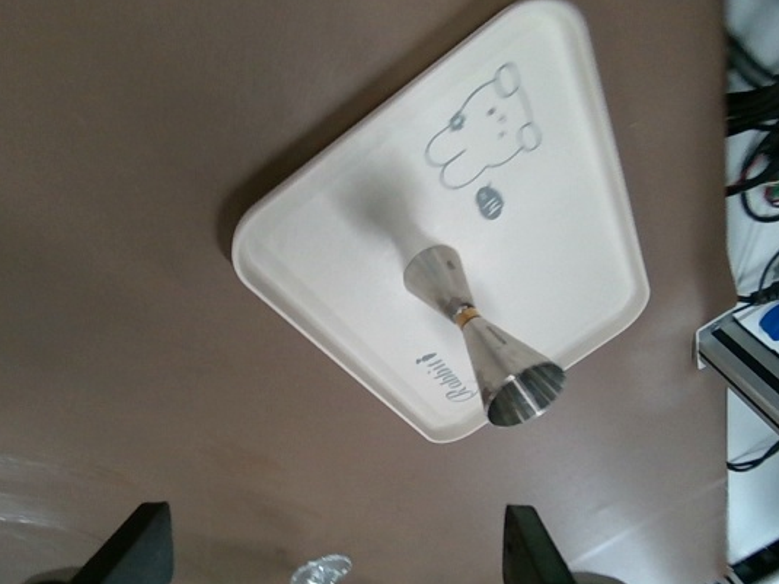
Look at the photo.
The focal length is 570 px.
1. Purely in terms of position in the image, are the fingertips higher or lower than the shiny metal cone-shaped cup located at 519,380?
Lower.
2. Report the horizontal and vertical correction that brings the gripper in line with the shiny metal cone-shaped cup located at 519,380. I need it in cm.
Right: 8.4 centimetres, then up: 2.3 centimetres.
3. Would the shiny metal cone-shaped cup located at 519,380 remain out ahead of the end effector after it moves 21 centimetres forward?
Nope.
